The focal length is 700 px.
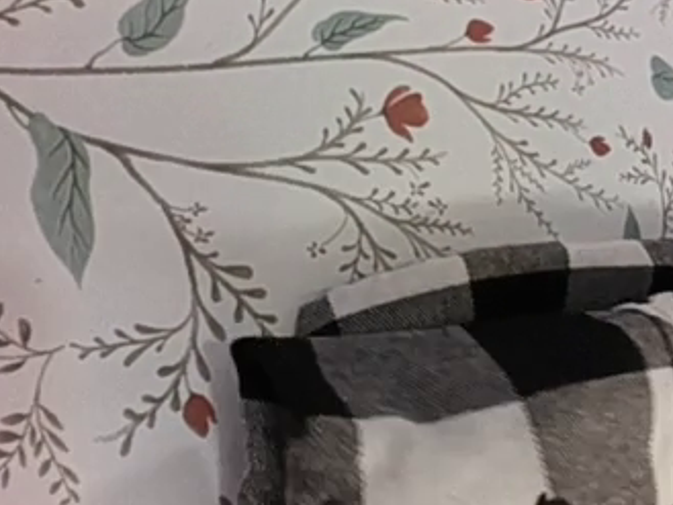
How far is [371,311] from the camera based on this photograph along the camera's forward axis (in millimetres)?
185

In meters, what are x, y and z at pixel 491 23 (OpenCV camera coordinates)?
(0.050, -0.075, 0.215)

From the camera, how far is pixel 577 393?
0.150 m

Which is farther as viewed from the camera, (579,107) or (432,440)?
(579,107)

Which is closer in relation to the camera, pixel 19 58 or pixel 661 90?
pixel 19 58

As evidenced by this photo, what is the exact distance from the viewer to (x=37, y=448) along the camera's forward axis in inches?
5.95

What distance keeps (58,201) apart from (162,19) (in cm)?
5.4

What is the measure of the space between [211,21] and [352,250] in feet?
0.236

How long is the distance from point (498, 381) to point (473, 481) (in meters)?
0.024

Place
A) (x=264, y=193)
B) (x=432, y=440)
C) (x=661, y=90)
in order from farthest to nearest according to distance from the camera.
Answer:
1. (x=661, y=90)
2. (x=264, y=193)
3. (x=432, y=440)

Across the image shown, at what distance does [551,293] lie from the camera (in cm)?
19.6

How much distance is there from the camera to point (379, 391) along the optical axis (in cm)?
13.9

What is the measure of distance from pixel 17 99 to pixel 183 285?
60mm

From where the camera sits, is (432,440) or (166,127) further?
(166,127)

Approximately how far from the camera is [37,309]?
154 mm

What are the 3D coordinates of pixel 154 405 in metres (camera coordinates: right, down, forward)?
(-0.044, 0.037, 0.164)

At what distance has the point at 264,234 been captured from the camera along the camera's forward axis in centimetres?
17.9

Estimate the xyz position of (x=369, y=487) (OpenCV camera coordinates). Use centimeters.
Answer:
(0.5, 4.5, 12.9)

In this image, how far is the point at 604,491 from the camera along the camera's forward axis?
0.149 m

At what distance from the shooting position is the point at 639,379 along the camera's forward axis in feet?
0.522

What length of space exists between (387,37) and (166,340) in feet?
0.347

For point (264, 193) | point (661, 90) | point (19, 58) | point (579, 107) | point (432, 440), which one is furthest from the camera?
point (661, 90)

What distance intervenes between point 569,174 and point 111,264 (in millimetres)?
149
